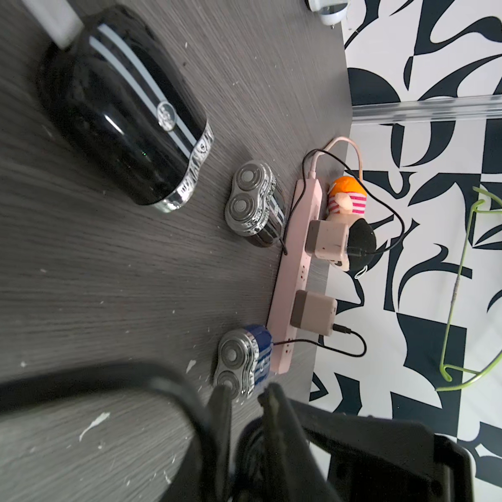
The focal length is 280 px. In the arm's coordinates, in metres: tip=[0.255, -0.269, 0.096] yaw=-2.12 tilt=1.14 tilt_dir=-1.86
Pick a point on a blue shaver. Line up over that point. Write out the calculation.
Blue shaver: at (247, 357)
Where the gripper would land: (86, 340)
Error right in the picture ≈ 0.106 m
Error up in the picture ≈ -0.064 m
Picture right, in the arm's axes = (cos(yaw), sin(yaw)) = (cos(-2.12), sin(-2.12)) = (-0.522, -0.853)
Picture up, in the arm's axes = (-sin(yaw), cos(yaw)) = (0.853, -0.522)
Move = error right * picture right + error up * picture up = 0.106 * (-0.522, -0.853) + (-0.064) * (0.853, -0.522) = (-0.110, -0.057) m
Goal = tip + move = (0.255, -0.269) + (-0.110, -0.057) = (0.145, -0.326) m
Length of the move = sqrt((-0.110)^2 + (-0.057)^2) = 0.124 m
Lined up already (within 0.02 m)? 0.124 >= 0.02, so no
